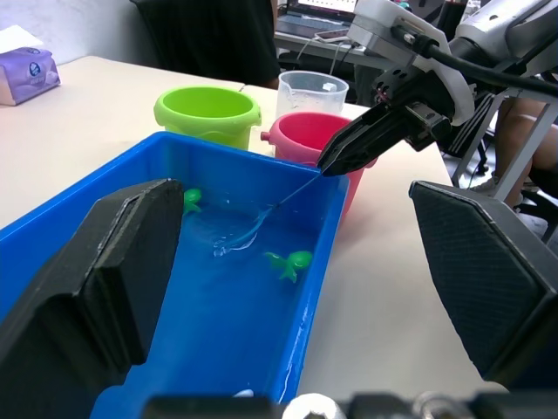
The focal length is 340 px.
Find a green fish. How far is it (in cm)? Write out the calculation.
Location: (193, 195)
Edge pixels: (192, 188), (192, 210)
Apparent size = 210 - 188 = 22 px
Real size ≈ 2.2 cm
Distance from the camera = focal length × real size / apparent size = 340 × 2.2 / 22 = 34.0 cm
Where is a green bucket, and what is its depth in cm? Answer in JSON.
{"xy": [204, 105], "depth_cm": 41.5}
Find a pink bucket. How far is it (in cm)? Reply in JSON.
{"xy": [310, 133], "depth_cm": 39.4}
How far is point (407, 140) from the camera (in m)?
0.25
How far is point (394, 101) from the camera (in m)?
0.24
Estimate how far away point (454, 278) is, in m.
0.08
